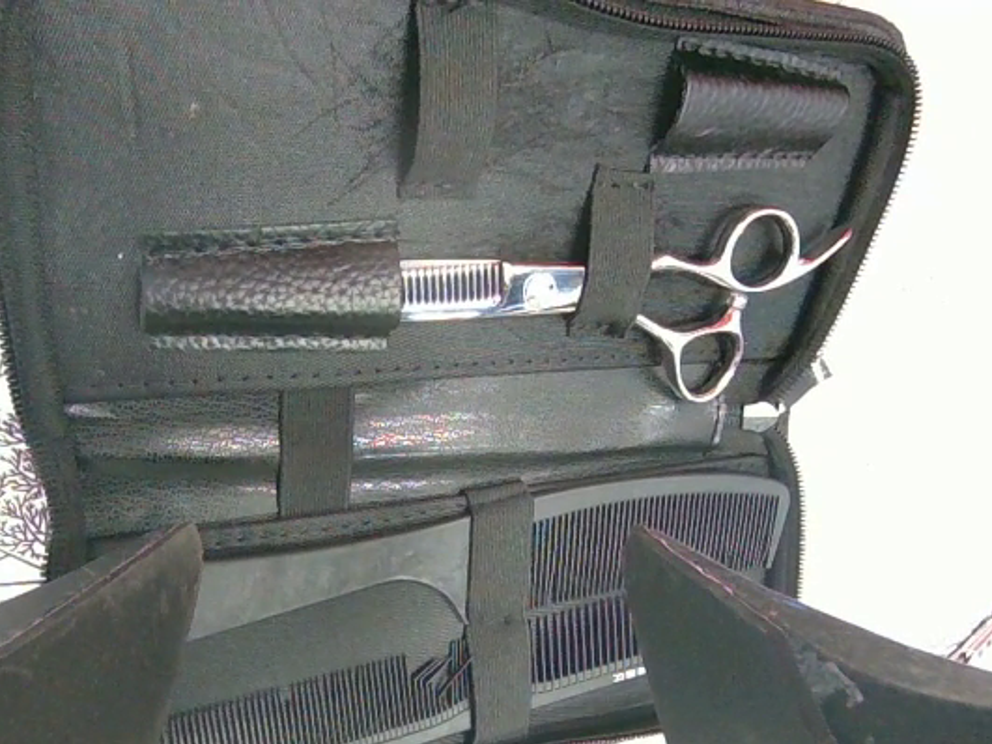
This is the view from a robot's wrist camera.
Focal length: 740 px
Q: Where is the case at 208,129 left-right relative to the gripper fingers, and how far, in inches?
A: 1.6 left
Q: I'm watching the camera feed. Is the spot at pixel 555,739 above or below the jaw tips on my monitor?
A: below
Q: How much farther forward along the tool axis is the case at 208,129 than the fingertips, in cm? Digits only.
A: 5.8
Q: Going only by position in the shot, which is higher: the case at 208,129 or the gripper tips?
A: the case at 208,129
